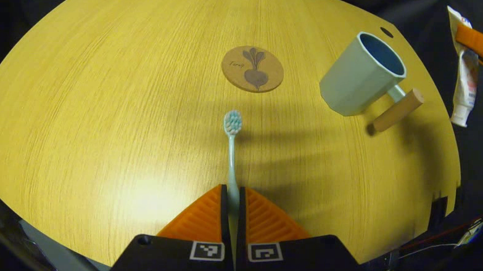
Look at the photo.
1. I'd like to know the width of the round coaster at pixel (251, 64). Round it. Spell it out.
Eight centimetres
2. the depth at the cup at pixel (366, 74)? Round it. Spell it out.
Seventeen centimetres
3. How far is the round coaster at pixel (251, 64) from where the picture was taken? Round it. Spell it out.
Twenty-five centimetres
